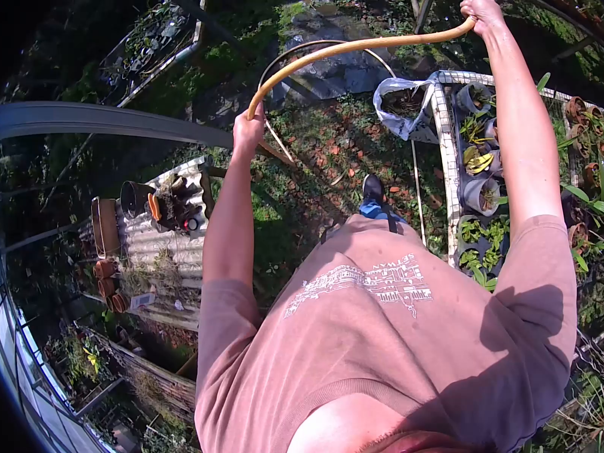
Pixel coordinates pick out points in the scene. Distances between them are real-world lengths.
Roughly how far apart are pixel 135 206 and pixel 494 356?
4.464 feet

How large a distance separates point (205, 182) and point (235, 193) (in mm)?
708

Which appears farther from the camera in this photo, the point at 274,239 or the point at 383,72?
the point at 274,239

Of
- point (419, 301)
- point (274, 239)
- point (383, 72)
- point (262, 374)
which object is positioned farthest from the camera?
point (274, 239)

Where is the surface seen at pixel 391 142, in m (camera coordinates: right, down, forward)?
(0.511, -0.492, 1.219)

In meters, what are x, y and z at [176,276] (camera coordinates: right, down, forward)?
(-0.693, 0.261, 1.113)

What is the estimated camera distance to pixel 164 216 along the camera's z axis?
936 mm

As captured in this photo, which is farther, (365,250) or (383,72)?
(383,72)

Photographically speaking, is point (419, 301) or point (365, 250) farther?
point (365, 250)

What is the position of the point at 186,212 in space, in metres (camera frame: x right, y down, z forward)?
(-0.539, -0.068, 0.983)

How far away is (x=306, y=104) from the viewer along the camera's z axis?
4.235 ft

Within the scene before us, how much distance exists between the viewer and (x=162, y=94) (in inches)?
61.00

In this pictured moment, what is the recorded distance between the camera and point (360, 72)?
112.7 centimetres

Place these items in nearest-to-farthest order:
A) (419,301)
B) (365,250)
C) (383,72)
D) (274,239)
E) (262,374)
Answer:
1. (262,374)
2. (419,301)
3. (365,250)
4. (383,72)
5. (274,239)

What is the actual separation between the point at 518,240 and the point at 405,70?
1329 millimetres

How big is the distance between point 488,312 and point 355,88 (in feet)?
4.45

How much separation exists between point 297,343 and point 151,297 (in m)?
1.44

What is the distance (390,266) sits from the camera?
0.33 metres

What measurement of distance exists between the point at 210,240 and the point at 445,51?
1613mm

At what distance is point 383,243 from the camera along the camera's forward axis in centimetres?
40.3

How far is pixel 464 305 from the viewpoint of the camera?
20.1 cm

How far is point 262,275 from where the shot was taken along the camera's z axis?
5.239 ft

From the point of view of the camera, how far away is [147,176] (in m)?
1.78
